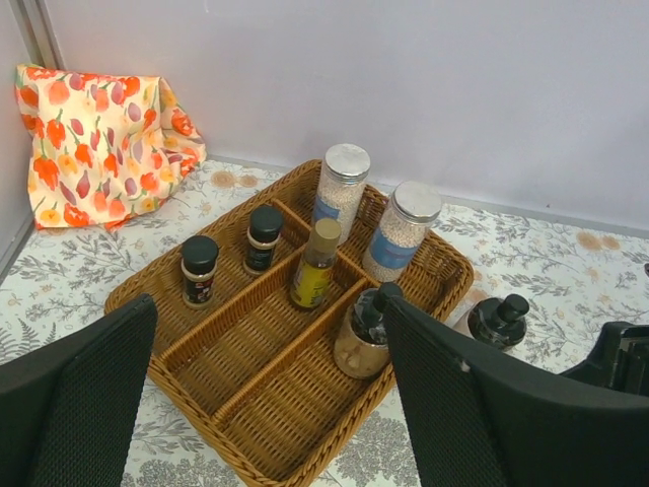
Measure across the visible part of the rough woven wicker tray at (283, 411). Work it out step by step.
Actual span ≈ 30.4 cm
Edge pixels: (221, 217), (360, 424)
Span in pixels = √((360 − 221)² + (424 − 217)²) = 249 px
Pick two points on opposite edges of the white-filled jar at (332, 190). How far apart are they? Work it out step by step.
Actual span ≈ 5.8 cm
Edge pixels: (317, 187), (361, 197)
Span in pixels = √((361 − 317)² + (197 − 187)²) = 45 px
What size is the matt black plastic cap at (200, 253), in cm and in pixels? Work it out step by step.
Actual span ≈ 4.3 cm
Edge pixels: (200, 235), (200, 274)
Span in pixels = 274 − 235 = 39 px
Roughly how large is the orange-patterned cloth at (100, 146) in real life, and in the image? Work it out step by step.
Actual span ≈ 25.1 cm
Edge pixels: (32, 146), (204, 146)
Span in pixels = 204 − 32 = 172 px
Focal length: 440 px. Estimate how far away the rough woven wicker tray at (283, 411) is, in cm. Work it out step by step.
Depth = focal length × actual span ÷ span in pixels = 440 × 30.4 ÷ 249 = 53.7 cm
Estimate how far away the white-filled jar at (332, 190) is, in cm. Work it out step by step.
Depth = focal length × actual span ÷ span in pixels = 440 × 5.8 ÷ 45 = 56.7 cm
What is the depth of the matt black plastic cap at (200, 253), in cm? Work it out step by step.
Depth = focal length × actual span ÷ span in pixels = 440 × 4.3 ÷ 39 = 48.5 cm
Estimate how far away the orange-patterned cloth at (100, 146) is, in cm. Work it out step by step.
Depth = focal length × actual span ÷ span in pixels = 440 × 25.1 ÷ 172 = 64.2 cm
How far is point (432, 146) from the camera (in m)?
0.68
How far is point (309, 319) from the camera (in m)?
0.57
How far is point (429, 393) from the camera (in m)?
0.11
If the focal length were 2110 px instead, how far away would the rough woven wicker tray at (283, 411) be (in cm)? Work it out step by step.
Depth = focal length × actual span ÷ span in pixels = 2110 × 30.4 ÷ 249 = 257.6 cm
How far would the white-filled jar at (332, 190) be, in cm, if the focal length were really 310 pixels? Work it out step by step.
Depth = focal length × actual span ÷ span in pixels = 310 × 5.8 ÷ 45 = 40.0 cm
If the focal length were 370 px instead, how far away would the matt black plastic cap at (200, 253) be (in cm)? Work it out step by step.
Depth = focal length × actual span ÷ span in pixels = 370 × 4.3 ÷ 39 = 40.8 cm
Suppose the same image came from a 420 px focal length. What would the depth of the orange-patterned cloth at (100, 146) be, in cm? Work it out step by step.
Depth = focal length × actual span ÷ span in pixels = 420 × 25.1 ÷ 172 = 61.3 cm
